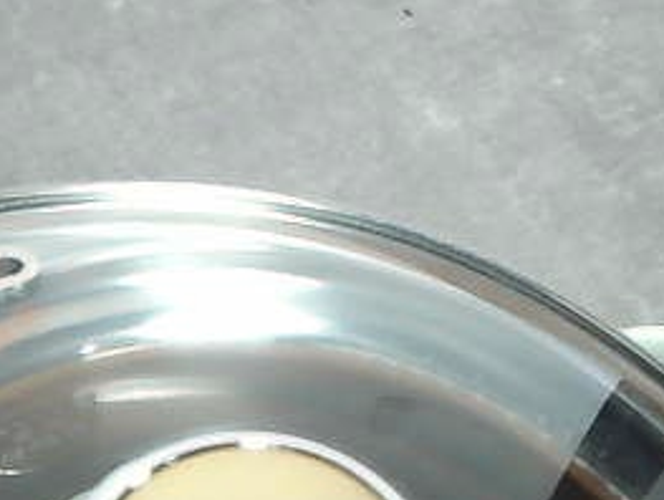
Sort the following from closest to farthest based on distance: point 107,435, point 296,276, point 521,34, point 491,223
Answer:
point 107,435
point 296,276
point 491,223
point 521,34

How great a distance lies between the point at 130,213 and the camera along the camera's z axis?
23.8cm

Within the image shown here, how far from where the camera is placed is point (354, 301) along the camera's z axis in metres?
0.24

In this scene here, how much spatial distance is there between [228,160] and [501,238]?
0.342ft

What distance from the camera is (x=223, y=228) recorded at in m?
0.24

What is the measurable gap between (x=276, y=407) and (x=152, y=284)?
0.116 feet

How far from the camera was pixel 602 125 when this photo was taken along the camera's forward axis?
1.523ft

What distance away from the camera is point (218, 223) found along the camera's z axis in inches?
9.53

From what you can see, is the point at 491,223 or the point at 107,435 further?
the point at 491,223

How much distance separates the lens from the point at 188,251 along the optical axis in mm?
233

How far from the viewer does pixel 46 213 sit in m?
0.23

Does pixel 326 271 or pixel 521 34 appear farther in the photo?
pixel 521 34

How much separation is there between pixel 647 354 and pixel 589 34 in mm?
274

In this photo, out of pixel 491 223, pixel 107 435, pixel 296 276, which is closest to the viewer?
pixel 107 435

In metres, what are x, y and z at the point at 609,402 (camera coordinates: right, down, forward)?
(0.056, 0.031, 0.233)

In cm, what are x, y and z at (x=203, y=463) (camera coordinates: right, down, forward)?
(-1.4, 2.3, 12.0)

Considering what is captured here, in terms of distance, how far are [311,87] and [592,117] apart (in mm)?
111

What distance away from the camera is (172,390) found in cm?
21.1

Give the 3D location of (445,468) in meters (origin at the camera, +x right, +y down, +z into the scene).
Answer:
(0.022, 0.042, 0.220)

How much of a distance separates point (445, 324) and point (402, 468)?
35 mm

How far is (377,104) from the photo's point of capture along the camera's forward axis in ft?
1.49

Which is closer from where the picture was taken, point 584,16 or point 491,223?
point 491,223

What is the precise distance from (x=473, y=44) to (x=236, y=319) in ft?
0.93
